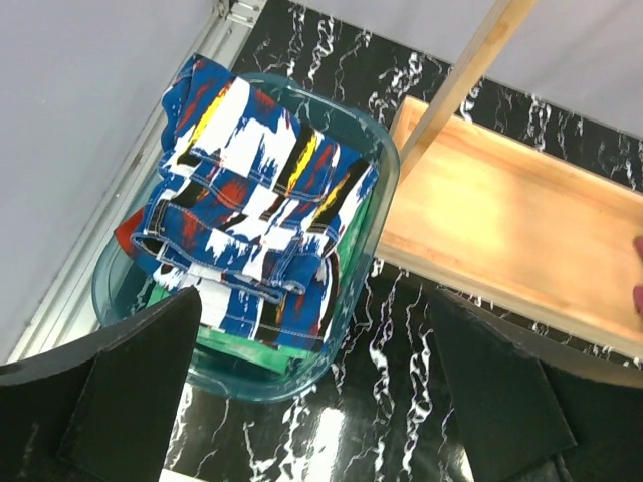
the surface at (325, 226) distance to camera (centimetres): 40.6
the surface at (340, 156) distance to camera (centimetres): 46.6
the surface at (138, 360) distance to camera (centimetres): 9.4
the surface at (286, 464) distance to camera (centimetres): 42.0
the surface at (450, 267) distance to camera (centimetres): 48.3
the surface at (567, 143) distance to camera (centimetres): 67.2
